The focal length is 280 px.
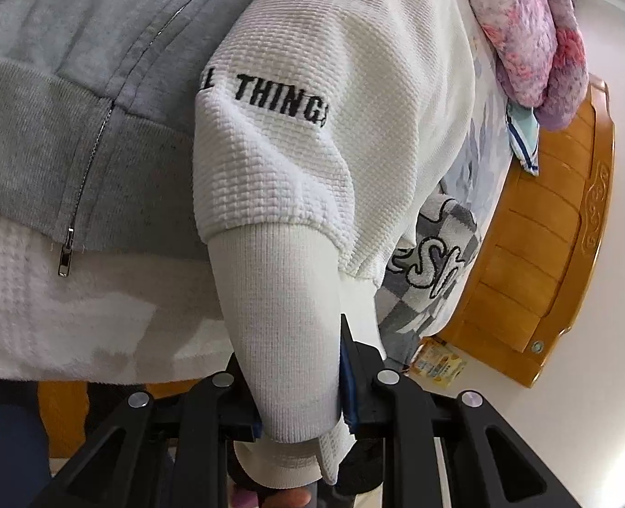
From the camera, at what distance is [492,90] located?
0.509 m

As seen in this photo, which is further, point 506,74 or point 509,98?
point 509,98

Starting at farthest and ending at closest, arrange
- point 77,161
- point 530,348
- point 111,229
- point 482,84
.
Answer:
point 530,348, point 482,84, point 111,229, point 77,161

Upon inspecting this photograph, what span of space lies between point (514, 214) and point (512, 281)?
272 millimetres

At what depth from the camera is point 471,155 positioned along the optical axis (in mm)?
534

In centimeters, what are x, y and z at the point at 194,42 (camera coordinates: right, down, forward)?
(-6.2, -11.4, 10.9)

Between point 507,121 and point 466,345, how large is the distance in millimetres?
881

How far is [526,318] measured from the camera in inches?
34.39

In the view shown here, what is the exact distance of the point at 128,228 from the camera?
0.142m

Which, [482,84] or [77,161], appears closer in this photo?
[77,161]

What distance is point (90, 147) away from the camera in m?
0.108

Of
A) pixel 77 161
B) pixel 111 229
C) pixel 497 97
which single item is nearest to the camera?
pixel 77 161

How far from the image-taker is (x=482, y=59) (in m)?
0.400

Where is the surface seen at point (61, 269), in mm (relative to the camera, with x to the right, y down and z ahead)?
(-148, 9, 117)

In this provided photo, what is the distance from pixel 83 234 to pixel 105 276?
1.24 inches

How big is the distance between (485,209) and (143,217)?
39.45 inches

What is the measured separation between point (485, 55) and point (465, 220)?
1.345ft

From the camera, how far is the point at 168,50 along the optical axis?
103 mm

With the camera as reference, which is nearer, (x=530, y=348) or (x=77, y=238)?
(x=77, y=238)

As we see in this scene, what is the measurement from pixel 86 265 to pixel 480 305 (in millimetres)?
1196

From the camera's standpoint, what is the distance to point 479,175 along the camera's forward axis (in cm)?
65.6

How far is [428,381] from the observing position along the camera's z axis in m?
1.104

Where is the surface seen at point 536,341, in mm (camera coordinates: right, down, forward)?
(934, 358, 852)
